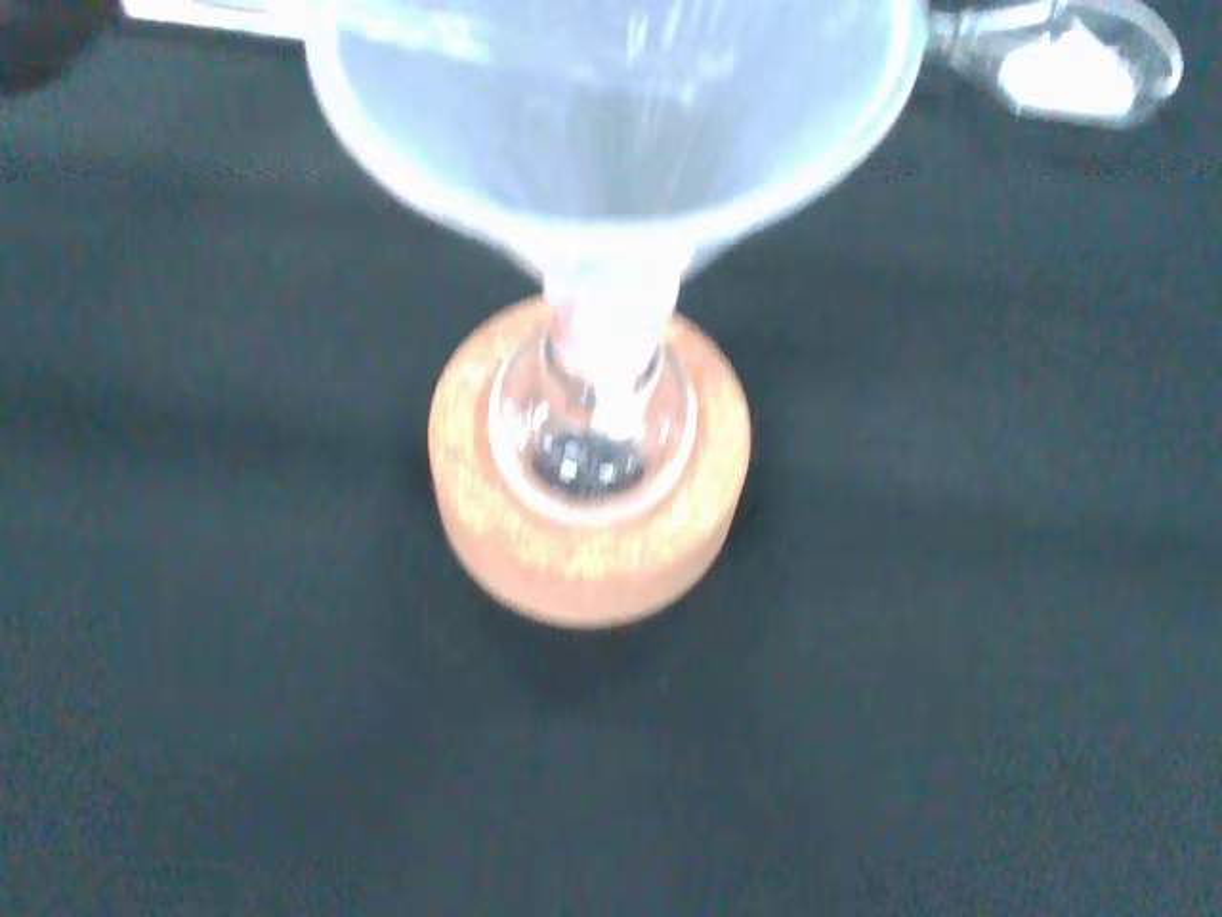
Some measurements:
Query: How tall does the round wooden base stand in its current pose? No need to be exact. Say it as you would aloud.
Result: Three centimetres
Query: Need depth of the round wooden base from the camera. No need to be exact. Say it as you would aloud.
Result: Twenty-seven centimetres
